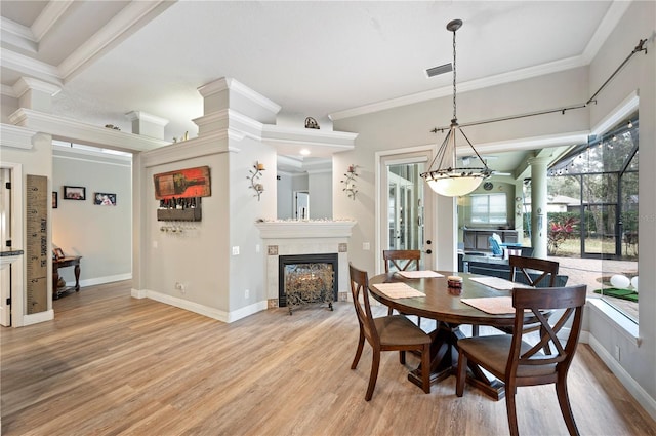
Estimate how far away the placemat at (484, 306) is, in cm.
200.6
